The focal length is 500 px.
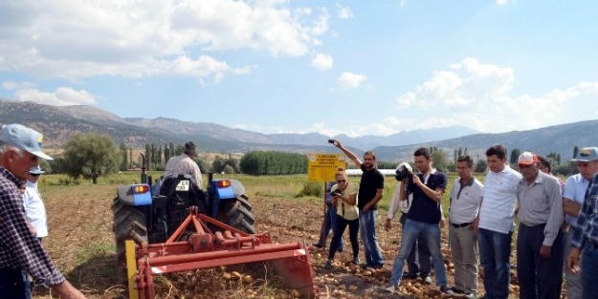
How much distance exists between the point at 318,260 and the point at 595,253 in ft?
15.3

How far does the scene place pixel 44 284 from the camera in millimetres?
2658

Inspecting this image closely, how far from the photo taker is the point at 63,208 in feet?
54.2

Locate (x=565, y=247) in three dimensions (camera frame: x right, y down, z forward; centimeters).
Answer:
(273, 101, 514)

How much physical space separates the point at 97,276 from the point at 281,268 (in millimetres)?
2675

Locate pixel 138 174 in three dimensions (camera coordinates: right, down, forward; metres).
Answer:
(-17.64, 2.73, 55.12)

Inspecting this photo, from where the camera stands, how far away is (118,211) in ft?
20.8

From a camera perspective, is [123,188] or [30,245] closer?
[30,245]

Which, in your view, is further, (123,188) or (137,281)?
(123,188)

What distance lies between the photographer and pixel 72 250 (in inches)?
330

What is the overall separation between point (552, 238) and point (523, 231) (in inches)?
16.7

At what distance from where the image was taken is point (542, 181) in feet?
16.9

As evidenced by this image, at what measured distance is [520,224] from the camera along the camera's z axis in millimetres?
5395

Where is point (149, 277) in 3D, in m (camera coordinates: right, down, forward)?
(-1.26, 1.08, 4.23)

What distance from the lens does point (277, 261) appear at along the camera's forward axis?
18.5 ft

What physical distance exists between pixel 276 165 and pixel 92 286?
72.7m

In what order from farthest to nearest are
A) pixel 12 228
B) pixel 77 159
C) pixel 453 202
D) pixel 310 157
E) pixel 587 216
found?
1. pixel 77 159
2. pixel 310 157
3. pixel 453 202
4. pixel 587 216
5. pixel 12 228

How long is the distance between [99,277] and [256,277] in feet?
7.49

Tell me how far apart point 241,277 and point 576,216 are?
3.46m

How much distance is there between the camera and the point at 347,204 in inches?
295

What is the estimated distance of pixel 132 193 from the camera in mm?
6484

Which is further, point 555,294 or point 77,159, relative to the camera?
point 77,159

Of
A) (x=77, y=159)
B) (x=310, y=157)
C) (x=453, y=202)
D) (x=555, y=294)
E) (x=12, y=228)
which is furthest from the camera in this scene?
(x=77, y=159)
